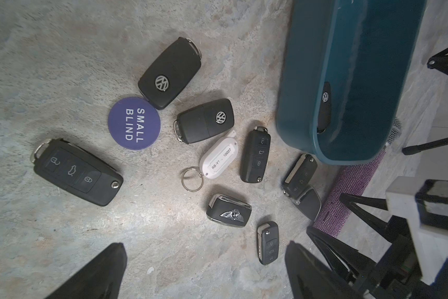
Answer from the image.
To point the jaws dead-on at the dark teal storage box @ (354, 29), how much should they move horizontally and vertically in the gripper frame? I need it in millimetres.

Right: 223 mm, up: 121 mm

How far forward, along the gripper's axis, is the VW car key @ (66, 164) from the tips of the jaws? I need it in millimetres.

57 mm

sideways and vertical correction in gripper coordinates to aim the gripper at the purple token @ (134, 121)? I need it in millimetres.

Left: 69 mm, up: 36 mm

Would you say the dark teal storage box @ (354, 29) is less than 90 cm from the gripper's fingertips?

Yes

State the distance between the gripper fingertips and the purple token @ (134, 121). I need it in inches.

4.9 in

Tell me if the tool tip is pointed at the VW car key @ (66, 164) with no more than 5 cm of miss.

No

